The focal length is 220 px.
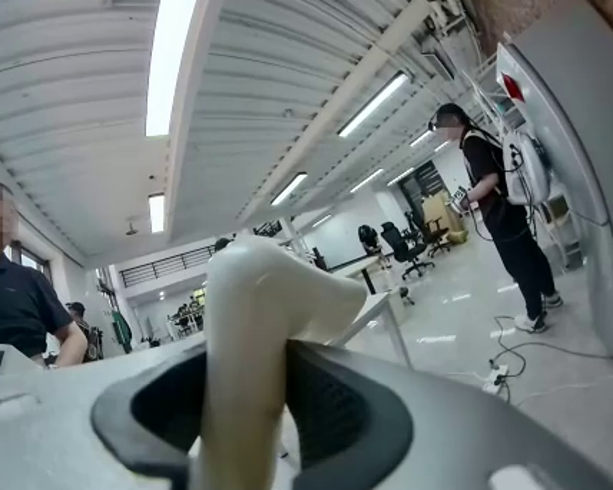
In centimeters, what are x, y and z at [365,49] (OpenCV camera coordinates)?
(80.6, -219.5, 197.1)

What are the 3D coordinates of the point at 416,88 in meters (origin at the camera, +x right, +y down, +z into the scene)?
(2.085, -2.697, 3.248)

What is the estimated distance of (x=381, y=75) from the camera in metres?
2.52

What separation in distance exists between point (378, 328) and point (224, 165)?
10.008 ft

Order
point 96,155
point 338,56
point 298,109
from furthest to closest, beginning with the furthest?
point 298,109 > point 338,56 > point 96,155

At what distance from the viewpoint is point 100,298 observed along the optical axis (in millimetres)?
2282

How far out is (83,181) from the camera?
151.1 cm

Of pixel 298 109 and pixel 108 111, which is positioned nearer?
pixel 108 111

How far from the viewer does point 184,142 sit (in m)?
1.78

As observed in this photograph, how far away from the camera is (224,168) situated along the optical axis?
9.724 ft

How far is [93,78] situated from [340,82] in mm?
2639

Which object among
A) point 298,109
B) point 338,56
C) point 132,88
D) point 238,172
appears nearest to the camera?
point 132,88

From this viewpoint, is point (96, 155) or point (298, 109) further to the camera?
point (298, 109)

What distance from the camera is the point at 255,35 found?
128.0 cm

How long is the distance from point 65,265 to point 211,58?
3594 mm

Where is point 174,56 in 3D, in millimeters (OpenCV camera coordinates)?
(-726, -1143, 852)

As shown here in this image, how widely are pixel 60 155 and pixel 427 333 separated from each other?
12.878 ft

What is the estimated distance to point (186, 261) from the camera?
206.98 inches

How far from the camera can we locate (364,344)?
7.549 ft

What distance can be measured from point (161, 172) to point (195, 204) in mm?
1347

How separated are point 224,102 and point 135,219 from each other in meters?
2.53

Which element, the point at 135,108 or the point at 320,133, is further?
the point at 320,133

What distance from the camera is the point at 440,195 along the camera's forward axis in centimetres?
497.4
